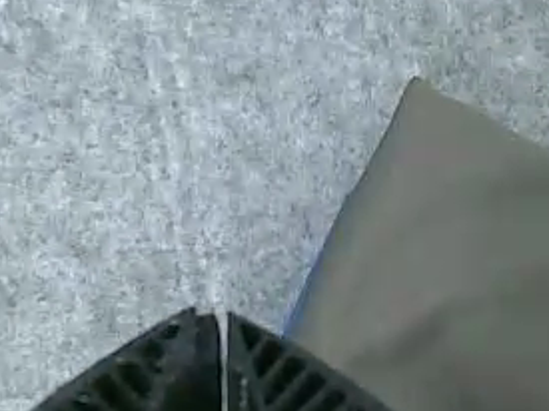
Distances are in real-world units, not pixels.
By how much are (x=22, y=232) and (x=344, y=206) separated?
0.327 ft

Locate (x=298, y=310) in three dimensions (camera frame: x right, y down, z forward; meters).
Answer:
(0.007, 0.030, 0.259)

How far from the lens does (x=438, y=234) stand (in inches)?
9.98

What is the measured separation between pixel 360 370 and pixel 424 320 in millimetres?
22

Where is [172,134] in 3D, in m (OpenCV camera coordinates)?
(-0.032, -0.022, 0.282)

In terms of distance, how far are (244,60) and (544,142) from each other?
0.328 ft

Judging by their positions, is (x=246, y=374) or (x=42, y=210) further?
(x=42, y=210)

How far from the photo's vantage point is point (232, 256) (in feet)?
0.938

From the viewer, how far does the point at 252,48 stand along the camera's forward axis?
11.12 inches

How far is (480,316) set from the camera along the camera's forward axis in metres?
0.249

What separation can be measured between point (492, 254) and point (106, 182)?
0.118 metres

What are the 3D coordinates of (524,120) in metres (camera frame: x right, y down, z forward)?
(0.080, -0.027, 0.291)

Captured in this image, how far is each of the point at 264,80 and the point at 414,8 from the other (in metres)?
0.053

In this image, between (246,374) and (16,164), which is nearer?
(246,374)

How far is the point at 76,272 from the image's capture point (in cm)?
28.3

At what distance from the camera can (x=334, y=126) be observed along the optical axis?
0.286m

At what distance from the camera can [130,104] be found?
0.281 m

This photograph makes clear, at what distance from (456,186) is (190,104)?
86 mm

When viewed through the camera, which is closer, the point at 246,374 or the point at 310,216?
the point at 246,374

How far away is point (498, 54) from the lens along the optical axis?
11.39 inches

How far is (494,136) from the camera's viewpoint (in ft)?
0.852
